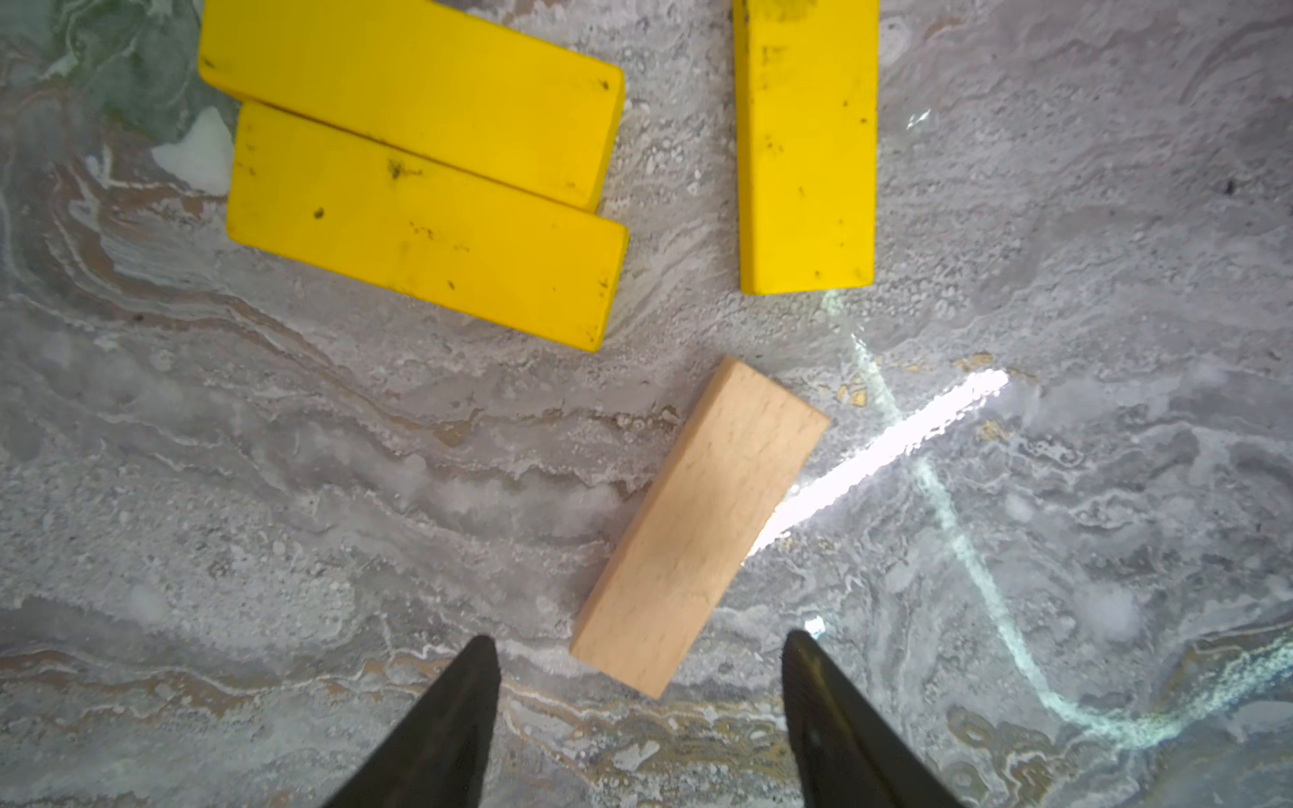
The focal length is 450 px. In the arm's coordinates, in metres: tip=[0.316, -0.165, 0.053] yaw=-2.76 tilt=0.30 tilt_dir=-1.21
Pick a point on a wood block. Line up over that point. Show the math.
Wood block: pixel (698, 523)
Where the gripper would land: (641, 573)
Error right in the picture ≈ 0.016 m
Error up in the picture ≈ 0.014 m
Picture right, in the arm's axes = (cos(yaw), sin(yaw)) = (cos(-2.76), sin(-2.76)) = (-0.928, -0.372)
Picture up, in the arm's axes = (-sin(yaw), cos(yaw)) = (0.372, -0.928)
Move = error right * picture right + error up * picture up = 0.016 * (-0.928, -0.372) + 0.014 * (0.372, -0.928) = (-0.010, -0.019) m
Target = tip + move = (0.316, -0.165) + (-0.010, -0.019) = (0.306, -0.184) m
Length of the move = sqrt((-0.010)^2 + (-0.019)^2) = 0.021 m
Lined up already (within 0.02 m)? 0.021 >= 0.02, so no
